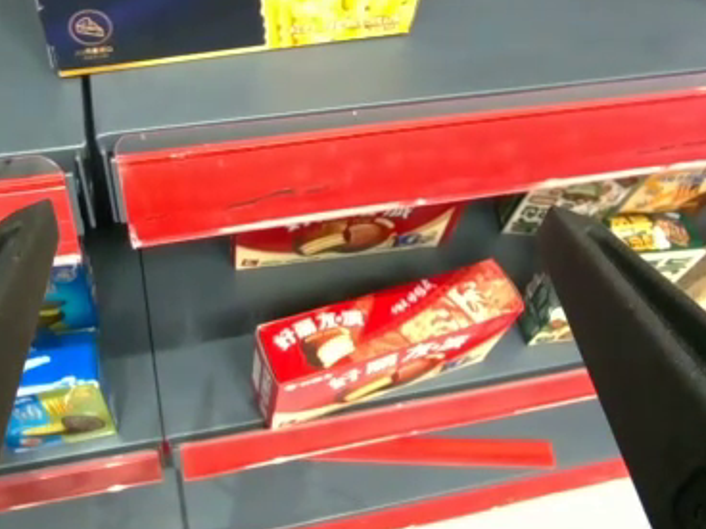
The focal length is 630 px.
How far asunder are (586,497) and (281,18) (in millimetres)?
1041

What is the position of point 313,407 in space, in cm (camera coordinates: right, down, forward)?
(-3.7, 12.4, 55.0)

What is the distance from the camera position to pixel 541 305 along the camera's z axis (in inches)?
24.83

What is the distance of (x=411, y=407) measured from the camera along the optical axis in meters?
0.608

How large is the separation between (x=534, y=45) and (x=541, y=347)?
0.421 m

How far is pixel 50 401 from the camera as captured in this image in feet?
1.464

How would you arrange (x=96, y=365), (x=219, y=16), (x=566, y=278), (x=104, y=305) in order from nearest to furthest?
1. (x=566, y=278)
2. (x=219, y=16)
3. (x=96, y=365)
4. (x=104, y=305)

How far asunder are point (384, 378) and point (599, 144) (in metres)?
0.324

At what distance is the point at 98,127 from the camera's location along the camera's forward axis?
224 millimetres

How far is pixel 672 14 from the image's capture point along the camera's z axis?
0.313 metres

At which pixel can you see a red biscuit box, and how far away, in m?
(386,340), 0.519 m

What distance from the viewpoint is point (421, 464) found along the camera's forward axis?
94.1cm

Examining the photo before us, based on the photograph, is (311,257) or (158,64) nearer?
(158,64)

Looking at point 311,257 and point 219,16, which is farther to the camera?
point 311,257

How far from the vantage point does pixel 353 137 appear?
0.808 feet

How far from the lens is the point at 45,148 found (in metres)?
0.227

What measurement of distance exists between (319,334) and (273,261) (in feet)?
0.532

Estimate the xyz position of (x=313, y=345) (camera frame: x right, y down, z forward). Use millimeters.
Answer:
(-34, 65, 504)
